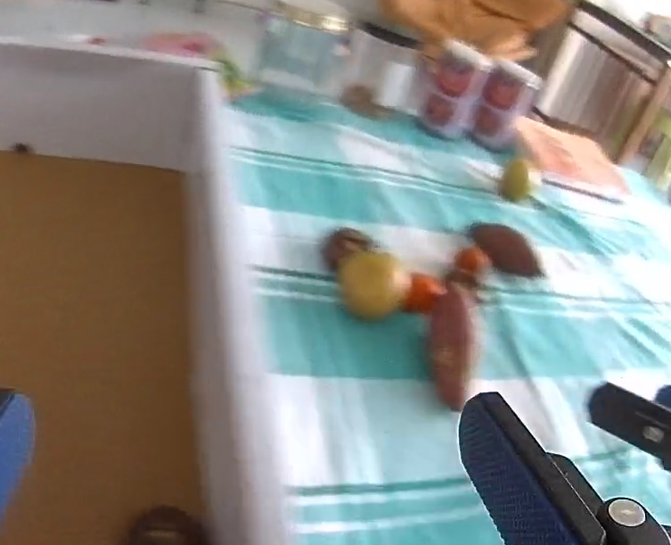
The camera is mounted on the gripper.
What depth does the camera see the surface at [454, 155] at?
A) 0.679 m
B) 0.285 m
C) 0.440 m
A
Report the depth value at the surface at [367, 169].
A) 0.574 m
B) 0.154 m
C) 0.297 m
A
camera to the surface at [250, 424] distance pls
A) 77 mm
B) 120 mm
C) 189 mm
C
